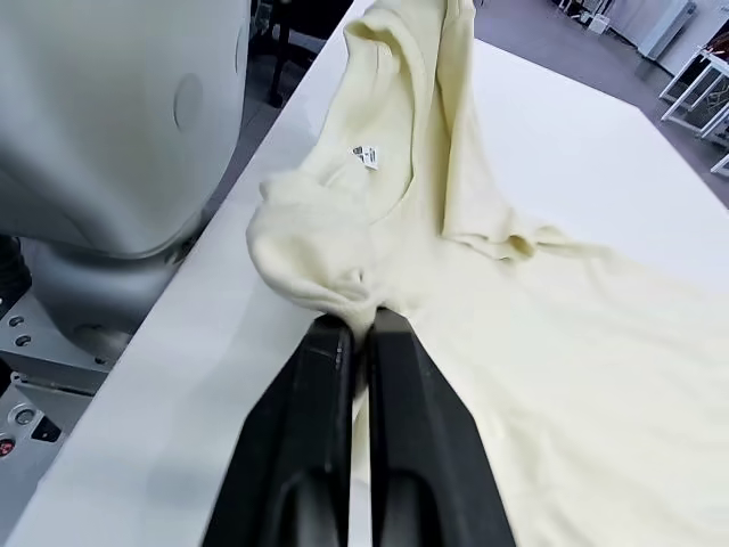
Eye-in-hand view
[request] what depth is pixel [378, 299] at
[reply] Pixel [378, 299] has a depth from the camera of 82 millimetres.
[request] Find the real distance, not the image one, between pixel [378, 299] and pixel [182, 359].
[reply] From pixel [378, 299] to pixel [182, 359] it is 133 millimetres.
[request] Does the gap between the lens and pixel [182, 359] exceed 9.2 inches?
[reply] No.
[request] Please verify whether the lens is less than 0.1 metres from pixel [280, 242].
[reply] Yes.
